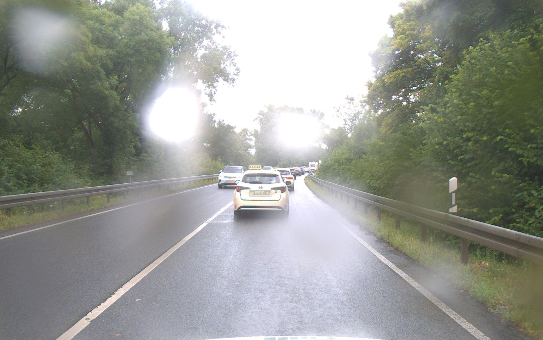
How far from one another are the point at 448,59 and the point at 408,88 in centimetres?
571

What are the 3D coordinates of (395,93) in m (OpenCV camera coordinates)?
(5.17, -3.05, 19.73)

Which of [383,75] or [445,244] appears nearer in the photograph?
[445,244]

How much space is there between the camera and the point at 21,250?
27.0 ft

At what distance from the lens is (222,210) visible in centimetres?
1629

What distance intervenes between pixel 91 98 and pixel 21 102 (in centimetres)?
444

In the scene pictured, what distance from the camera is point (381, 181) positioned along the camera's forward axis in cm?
1858

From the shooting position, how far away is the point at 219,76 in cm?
6144

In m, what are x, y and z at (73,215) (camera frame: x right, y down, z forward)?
(-6.21, 1.42, 13.99)

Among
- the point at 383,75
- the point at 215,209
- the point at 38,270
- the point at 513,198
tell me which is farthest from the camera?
the point at 383,75

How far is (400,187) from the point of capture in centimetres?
1615

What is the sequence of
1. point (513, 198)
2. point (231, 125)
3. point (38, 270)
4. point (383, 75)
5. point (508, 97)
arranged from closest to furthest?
point (38, 270) < point (508, 97) < point (513, 198) < point (383, 75) < point (231, 125)

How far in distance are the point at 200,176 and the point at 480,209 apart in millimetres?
37109

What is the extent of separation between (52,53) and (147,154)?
16847mm

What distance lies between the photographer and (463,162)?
30.5 feet

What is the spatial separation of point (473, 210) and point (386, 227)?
8.24 feet

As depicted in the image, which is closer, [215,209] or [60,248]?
[60,248]

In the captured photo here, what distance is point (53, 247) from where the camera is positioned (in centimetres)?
859

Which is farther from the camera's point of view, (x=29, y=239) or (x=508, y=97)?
(x=29, y=239)

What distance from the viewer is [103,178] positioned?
25123 mm

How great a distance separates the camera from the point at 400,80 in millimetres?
17790

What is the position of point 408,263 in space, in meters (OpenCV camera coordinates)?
(2.18, 1.50, 7.50)

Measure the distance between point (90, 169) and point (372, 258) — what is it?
2025cm
